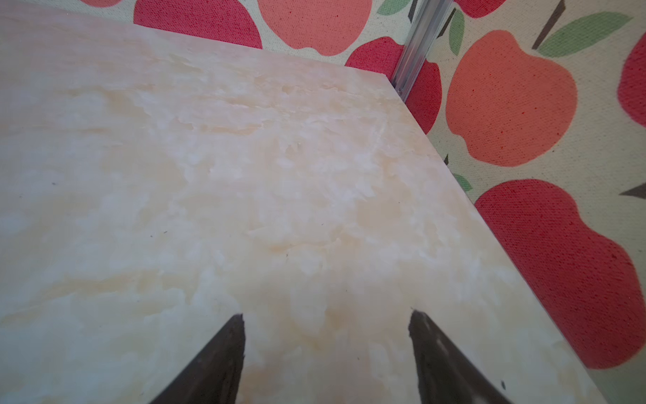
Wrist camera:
Tell me the distance from the viewpoint to the spot at column 309, row 265. (in centimetres) Reply in plain English. -> The camera is separated from the spot at column 309, row 265 by 17.3 cm.
what is the distance from camera to the spot at column 300, row 18 minus the distance to the spot at column 308, row 191
(in centimetres) Reply in plain English. -> The depth gap between the spot at column 308, row 191 and the farther spot at column 300, row 18 is 16.5 cm.
Which of the spot at column 557, row 117 and the spot at column 231, row 254 is the camera farther from? Reply in plain English. -> Ranking the spot at column 557, row 117 and the spot at column 231, row 254 by depth, the farther comes out as the spot at column 557, row 117.
Estimate the distance from the camera to the spot at column 575, row 52. (in centimetres) Reply in plain English. -> In camera coordinates, the spot at column 575, row 52 has a depth of 22.4 cm.
Range to the spot at column 166, row 76? (in centimetres) Reply in plain English. -> From the viewpoint of this photo, the spot at column 166, row 76 is 26.6 cm away.
Could you tell me how far apart the spot at column 308, row 191 and the spot at column 309, row 265 really are? (in centimetres) Reply in plain English. -> Taking depth into account, the spot at column 308, row 191 and the spot at column 309, row 265 are 6.6 cm apart.
